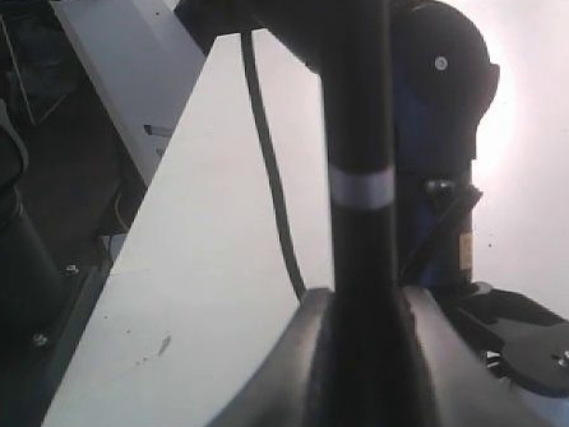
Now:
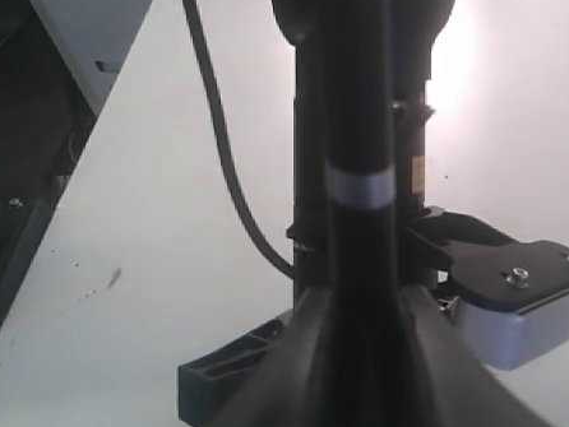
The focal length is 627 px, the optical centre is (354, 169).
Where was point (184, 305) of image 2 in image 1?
[231, 375]
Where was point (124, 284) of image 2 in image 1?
[173, 352]
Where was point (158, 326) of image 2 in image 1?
[206, 397]
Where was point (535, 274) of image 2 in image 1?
out of view
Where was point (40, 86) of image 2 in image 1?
[89, 146]
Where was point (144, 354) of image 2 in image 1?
[193, 425]
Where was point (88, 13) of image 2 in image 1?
[138, 79]
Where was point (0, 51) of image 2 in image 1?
[53, 113]
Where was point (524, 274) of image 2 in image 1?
out of view
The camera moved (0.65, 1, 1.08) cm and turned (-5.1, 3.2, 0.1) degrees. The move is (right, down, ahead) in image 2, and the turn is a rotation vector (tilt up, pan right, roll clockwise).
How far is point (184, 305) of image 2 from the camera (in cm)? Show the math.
Match in image 1: (231, 375)
Lens distortion: small
Without the rotation = (231, 375) rotated by (5.1, -3.2, -0.1) degrees = (198, 317)
Disparity in x = 198 - 184 = 14 px
Pixels from centre = 198 - 354 = -156 px
Depth = (focal length * move right - pixels from centre * move ahead) / disparity = (627 * 0.65 - (-156) * 1.08) / 14 = (407.55 - (-168.48)) / 14 = 576.03 / 14 = 41.1 cm
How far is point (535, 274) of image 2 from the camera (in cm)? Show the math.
Match in image 1: out of view, so can't triangulate
Estimated depth: about 23.0 cm
